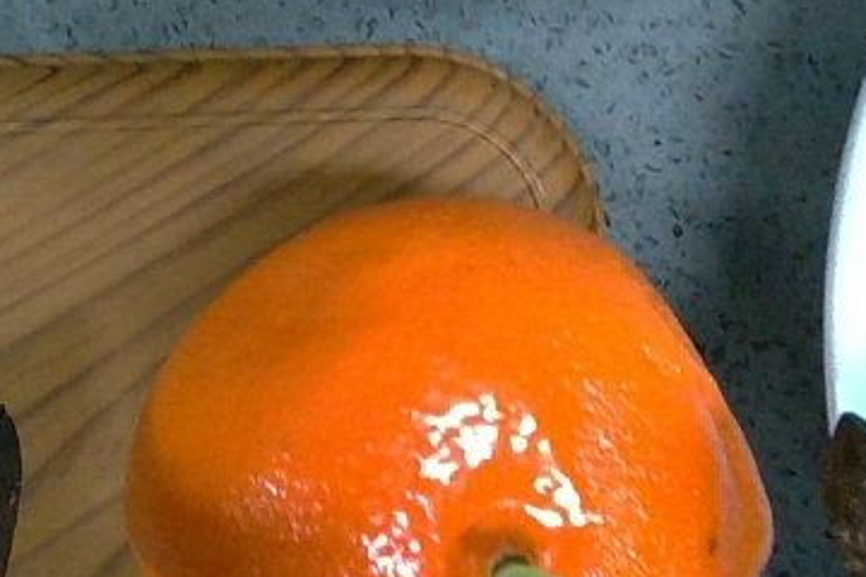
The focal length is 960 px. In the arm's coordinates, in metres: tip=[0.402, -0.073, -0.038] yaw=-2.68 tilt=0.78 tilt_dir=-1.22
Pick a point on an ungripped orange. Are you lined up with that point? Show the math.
Ungripped orange: pixel (446, 510)
Spot straight below the gripper: (420, 445)
Gap right in the image ≈ 0.000 m
Gap up in the image ≈ -0.007 m
Image right, in the arm's axes = (cos(yaw), sin(yaw)) = (cos(-2.68), sin(-2.68)) = (-0.895, -0.445)
Image up, in the arm's axes = (-sin(yaw), cos(yaw)) = (0.445, -0.895)
Move = gap right × image right + gap up × image up = 0.000 × (-0.895, -0.445) + (-0.007) × (0.445, -0.895) = (-0.003, 0.006) m
Target = tip + move = (0.402, -0.073) + (-0.003, 0.006) = (0.399, -0.067) m
Length of the move = √((-0.003)² + 0.006²) = 0.007 m
Lined up (within 0.02 m)? 0.007 < 0.02, so yes
